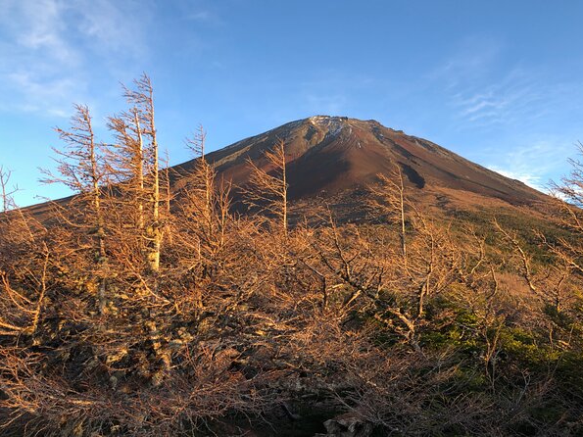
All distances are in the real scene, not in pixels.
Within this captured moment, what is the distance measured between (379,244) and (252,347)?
4.42 m

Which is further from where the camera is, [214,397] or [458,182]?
[458,182]

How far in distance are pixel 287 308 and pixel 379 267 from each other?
7.03 ft

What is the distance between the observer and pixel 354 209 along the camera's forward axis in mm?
41997

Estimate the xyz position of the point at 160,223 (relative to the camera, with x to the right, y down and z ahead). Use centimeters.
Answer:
(-276, 11, 833)

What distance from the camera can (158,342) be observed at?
809 centimetres

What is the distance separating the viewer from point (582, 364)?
6.89m

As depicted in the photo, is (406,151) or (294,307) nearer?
(294,307)

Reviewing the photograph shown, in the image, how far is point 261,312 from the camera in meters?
9.09

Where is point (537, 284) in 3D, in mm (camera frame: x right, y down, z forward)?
(7092, 1906, 11312)

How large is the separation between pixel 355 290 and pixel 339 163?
5314cm

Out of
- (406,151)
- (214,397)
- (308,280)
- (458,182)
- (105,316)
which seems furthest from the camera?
(406,151)

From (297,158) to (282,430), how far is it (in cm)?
6305

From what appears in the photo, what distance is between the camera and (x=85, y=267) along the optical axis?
8.58m

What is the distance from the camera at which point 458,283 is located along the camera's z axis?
923 centimetres

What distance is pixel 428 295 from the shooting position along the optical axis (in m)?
8.56

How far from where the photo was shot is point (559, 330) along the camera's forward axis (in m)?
8.33

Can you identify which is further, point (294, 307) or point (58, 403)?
point (294, 307)

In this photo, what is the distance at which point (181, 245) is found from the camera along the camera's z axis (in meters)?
9.80

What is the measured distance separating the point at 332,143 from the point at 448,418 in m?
68.7

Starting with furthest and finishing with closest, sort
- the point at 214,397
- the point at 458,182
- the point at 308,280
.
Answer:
the point at 458,182 → the point at 308,280 → the point at 214,397

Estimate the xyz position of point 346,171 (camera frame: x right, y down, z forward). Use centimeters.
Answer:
(787, -668, 5652)

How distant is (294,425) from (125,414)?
347 centimetres
